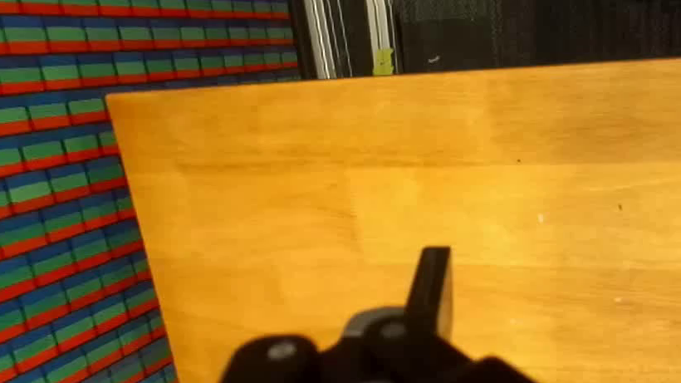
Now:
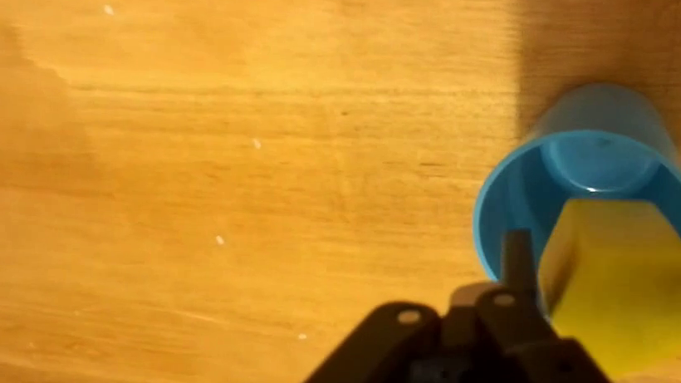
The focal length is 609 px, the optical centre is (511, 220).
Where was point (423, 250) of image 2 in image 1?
out of view
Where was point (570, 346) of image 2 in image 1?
on the gripper
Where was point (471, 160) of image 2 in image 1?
out of view
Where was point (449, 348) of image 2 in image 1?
on the gripper
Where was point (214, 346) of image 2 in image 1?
out of view
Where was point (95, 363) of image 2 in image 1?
out of view
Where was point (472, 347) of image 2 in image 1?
on the gripper
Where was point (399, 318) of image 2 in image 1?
on the gripper
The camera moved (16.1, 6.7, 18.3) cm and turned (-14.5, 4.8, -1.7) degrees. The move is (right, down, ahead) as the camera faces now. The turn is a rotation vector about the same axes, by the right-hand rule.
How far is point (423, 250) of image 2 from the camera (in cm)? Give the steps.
In image 1: out of view, so can't triangulate
Estimated depth ~ 32.8 cm
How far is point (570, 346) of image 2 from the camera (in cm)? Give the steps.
In image 1: it moves with the camera, so can't triangulate
Estimated depth ~ 10.2 cm
